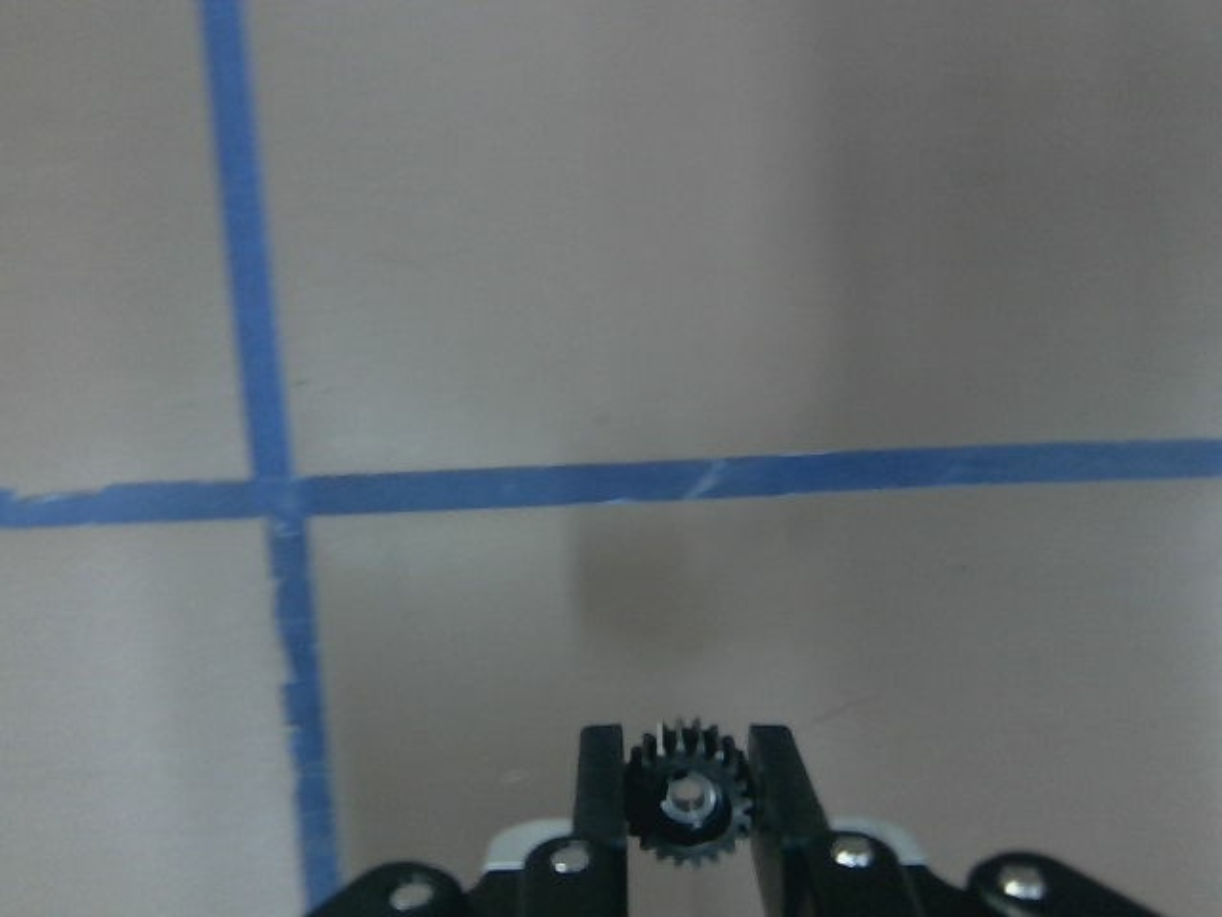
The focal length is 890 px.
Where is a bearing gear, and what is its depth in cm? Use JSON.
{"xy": [684, 774], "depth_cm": 14.2}
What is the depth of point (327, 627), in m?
0.215
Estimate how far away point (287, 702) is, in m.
0.217
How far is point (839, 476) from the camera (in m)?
0.215
